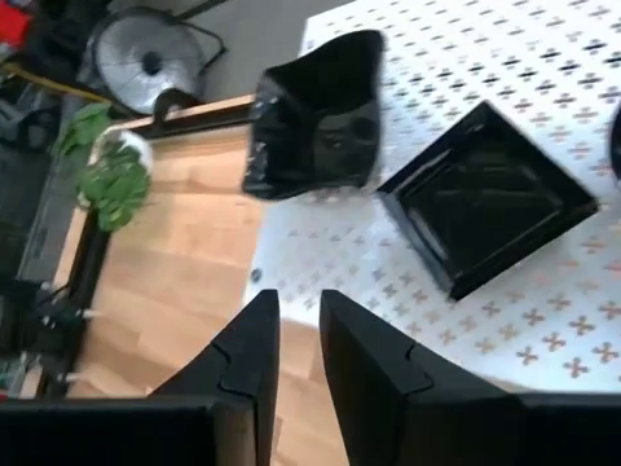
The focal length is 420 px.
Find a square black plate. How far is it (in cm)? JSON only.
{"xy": [487, 199], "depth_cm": 18.0}
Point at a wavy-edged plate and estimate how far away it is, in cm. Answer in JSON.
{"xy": [320, 119], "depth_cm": 26.5}
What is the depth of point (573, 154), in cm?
17.5
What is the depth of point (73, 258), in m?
0.794
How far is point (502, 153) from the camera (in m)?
0.180
